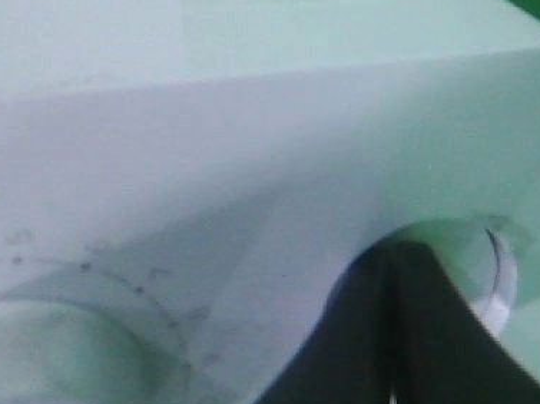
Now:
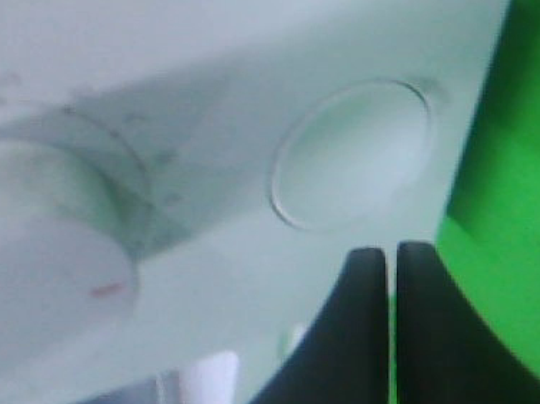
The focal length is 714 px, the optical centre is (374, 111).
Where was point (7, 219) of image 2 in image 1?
[2, 397]
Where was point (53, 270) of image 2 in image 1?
out of view
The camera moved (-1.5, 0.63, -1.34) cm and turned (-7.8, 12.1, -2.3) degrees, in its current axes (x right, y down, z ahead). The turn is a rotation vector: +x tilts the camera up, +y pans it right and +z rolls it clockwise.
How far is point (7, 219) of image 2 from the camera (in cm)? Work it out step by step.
Match in image 1: (2, 397)
Lens distortion: small
Corrected for the turn = (2, 397) rotated by (7.8, -12.1, 2.3) degrees = (-204, 303)
Parallax in x = -204 - 7 = -211 px
Pixels from centre = -204 - 374 = -578 px
Depth = (focal length × move right - pixels from centre × move ahead) / parallax = (714 × (-1.5) - (-578) × (-1.34)) / (-211) = (-1071 - 774.52) / (-211) = -1845.52 / (-211) = 8.7 cm
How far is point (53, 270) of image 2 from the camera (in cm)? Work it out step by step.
Match in image 1: out of view, so can't triangulate
Estimated depth ≈ 9.3 cm
